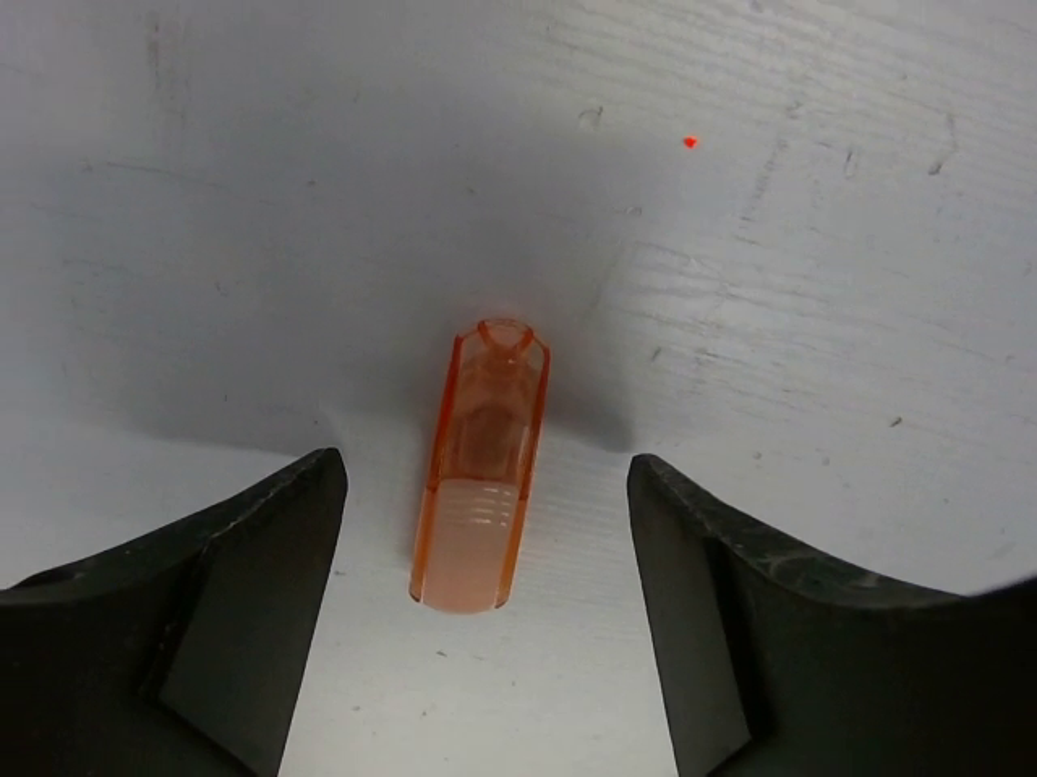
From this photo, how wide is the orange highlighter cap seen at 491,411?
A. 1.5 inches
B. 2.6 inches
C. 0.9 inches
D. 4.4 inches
C
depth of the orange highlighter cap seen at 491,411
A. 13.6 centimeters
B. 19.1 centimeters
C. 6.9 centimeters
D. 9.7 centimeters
A
